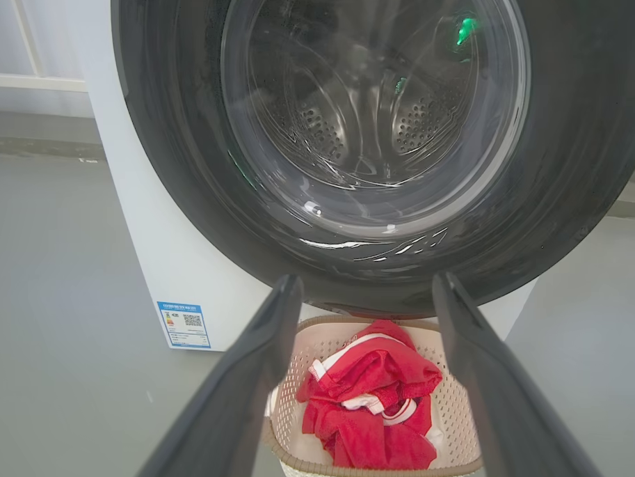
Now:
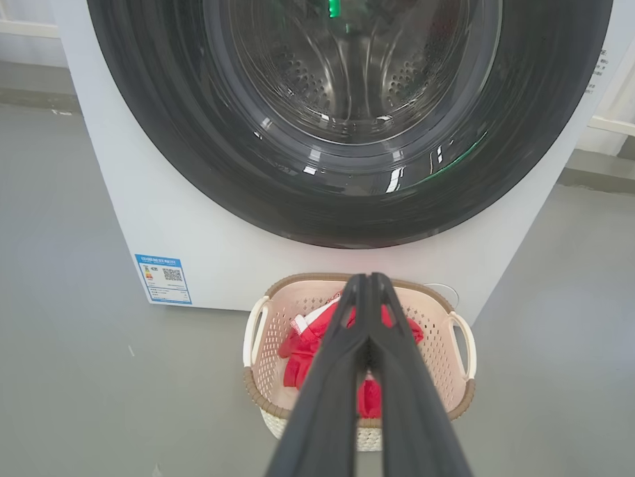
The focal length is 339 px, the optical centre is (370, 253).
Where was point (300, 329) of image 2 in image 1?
[318, 374]
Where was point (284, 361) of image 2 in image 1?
[301, 405]
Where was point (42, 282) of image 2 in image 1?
[67, 328]
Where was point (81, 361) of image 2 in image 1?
[102, 408]
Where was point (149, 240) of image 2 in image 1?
[171, 289]
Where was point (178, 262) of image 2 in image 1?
[198, 308]
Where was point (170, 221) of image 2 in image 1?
[191, 270]
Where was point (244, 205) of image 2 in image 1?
[262, 254]
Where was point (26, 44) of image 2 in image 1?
[56, 97]
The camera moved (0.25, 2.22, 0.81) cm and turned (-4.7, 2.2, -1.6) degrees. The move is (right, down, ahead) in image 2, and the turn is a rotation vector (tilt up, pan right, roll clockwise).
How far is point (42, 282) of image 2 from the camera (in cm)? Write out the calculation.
Same point in image 1: (67, 328)
Lens distortion: too large to triangulate
Depth by eye ≈ 61.2 cm
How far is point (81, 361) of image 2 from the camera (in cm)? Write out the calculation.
Same point in image 1: (102, 408)
Lens distortion: too large to triangulate
Depth by eye ≈ 51.7 cm
